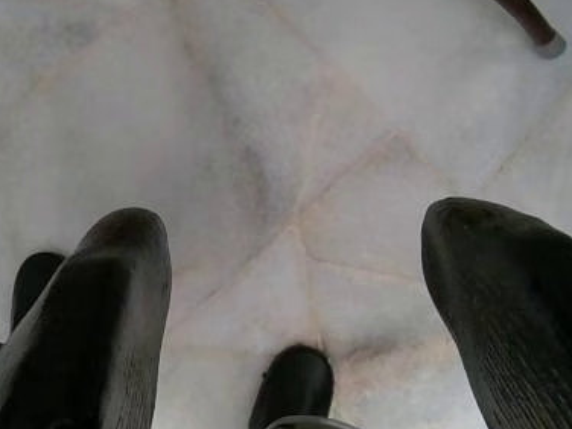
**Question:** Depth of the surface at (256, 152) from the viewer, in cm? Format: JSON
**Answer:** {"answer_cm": 66.9}

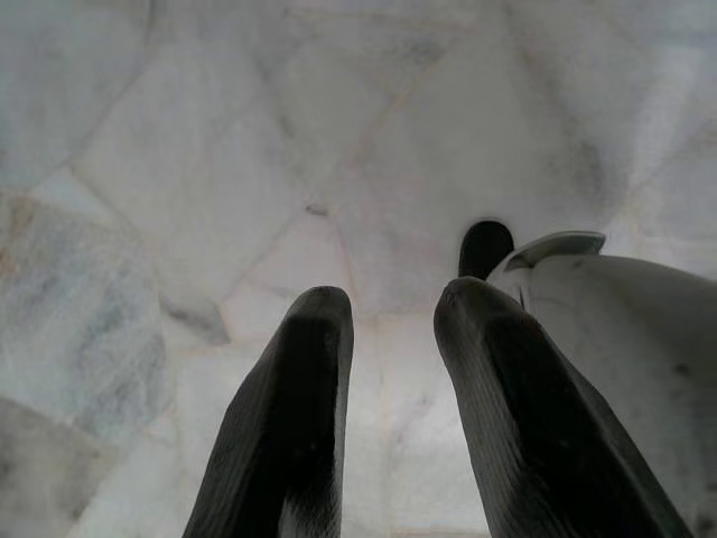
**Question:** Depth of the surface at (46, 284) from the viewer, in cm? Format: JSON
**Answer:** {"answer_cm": 71.7}

